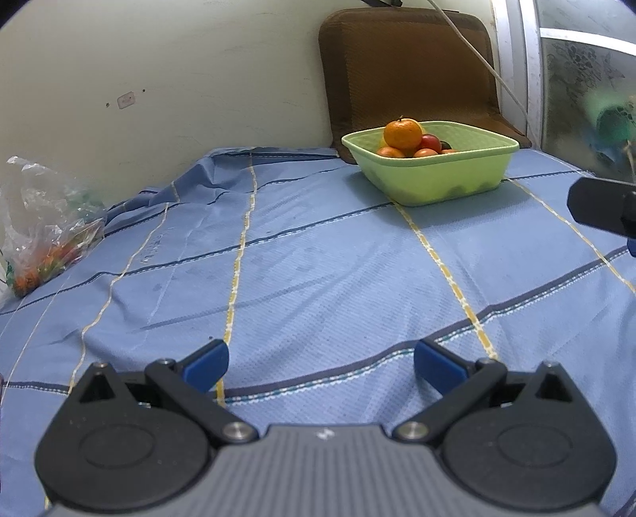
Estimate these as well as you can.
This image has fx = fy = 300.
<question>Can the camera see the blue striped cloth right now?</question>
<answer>Yep.</answer>
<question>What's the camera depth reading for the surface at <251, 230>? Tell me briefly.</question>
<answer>It's roughly 30 centimetres from the lens.</answer>
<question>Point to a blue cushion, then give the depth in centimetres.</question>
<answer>I can't find the blue cushion in this picture.</answer>
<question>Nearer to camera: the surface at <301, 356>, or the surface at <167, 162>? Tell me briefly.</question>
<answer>The surface at <301, 356>.</answer>
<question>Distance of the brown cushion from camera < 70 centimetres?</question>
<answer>Yep.</answer>
